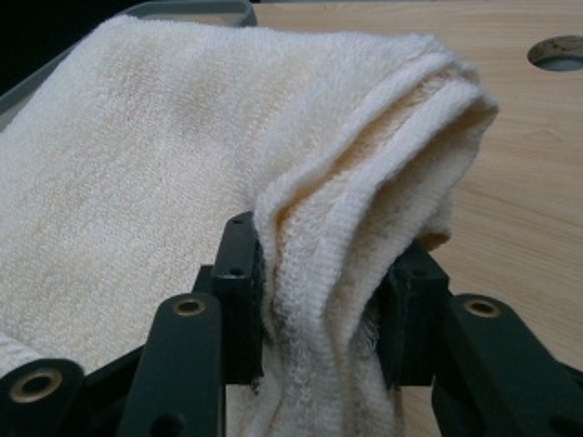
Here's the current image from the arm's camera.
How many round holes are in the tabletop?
One hole

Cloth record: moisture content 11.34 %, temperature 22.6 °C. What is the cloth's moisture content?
11.34 %

Please identify which of the towel seen at x=192, y=155 and the spot at pixel x=521, y=334 is nearest the camera.
the spot at pixel x=521, y=334

please estimate depth for the spot at pixel x=135, y=233
~10 cm

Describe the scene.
A black two-fingered gripper is pinching a cream-colored terry cloth towel. Behind it are a light wood-grain table and part of a gray tray-like edge, with a dark area at the upper left.

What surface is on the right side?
It is a light wood-grain tabletop.

